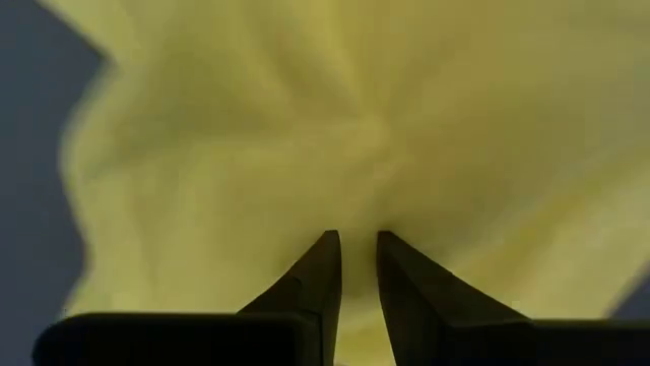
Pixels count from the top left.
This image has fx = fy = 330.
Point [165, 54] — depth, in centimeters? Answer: 10.4 centimeters
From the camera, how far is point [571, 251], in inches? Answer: 4.4 inches
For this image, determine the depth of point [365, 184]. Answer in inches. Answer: 4.4 inches
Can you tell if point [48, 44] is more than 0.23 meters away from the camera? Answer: no
